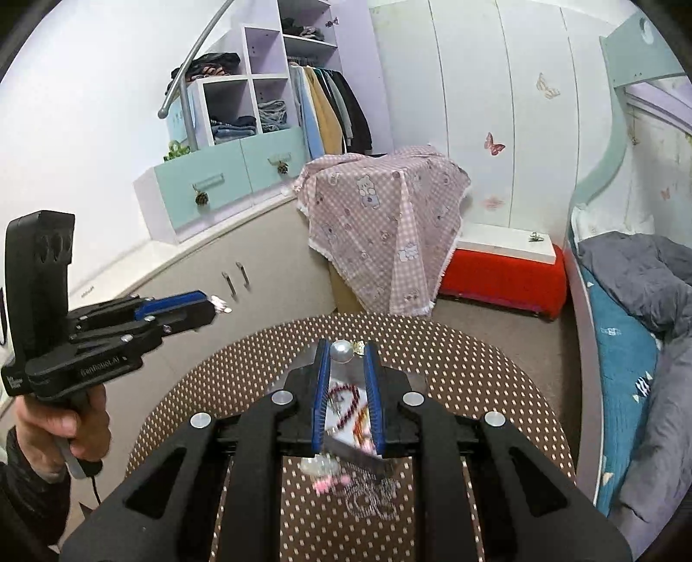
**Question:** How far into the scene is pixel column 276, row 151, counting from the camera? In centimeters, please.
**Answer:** 103.3 centimeters

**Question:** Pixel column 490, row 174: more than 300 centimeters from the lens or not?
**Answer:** no

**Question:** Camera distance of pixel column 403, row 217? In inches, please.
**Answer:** 35.4 inches

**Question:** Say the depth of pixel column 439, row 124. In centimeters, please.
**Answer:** 125.6 centimeters

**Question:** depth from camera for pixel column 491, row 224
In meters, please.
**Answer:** 1.407 meters

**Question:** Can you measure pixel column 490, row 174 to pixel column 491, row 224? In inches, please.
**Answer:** 11.9 inches

